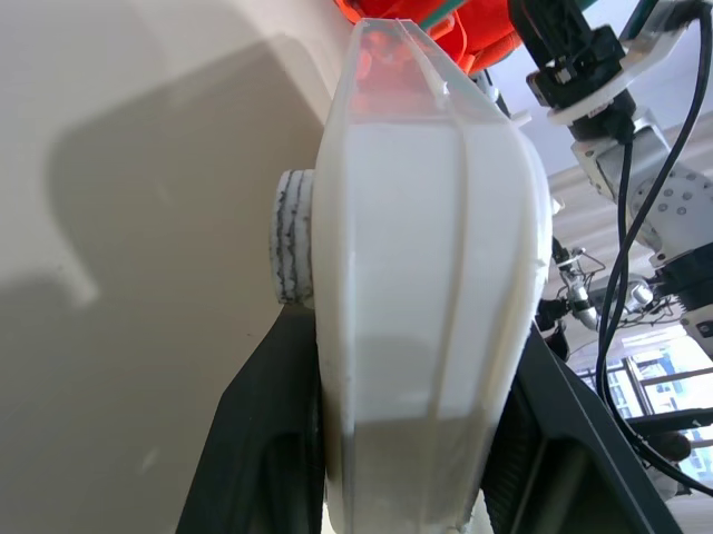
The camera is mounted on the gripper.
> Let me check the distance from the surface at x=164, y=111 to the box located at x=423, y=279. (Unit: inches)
4 inches
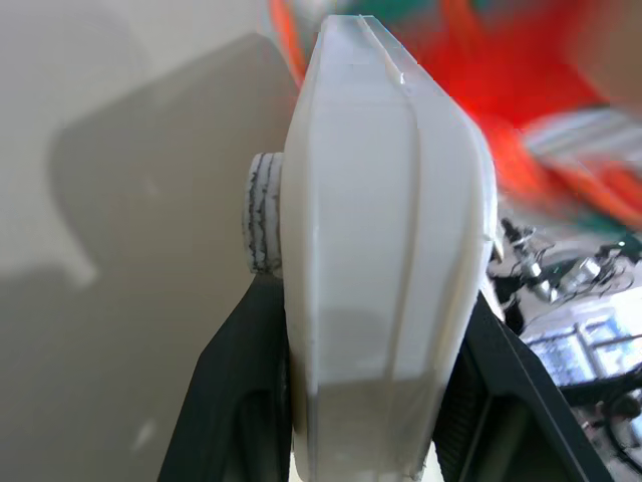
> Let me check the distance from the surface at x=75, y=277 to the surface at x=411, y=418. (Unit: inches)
3 inches
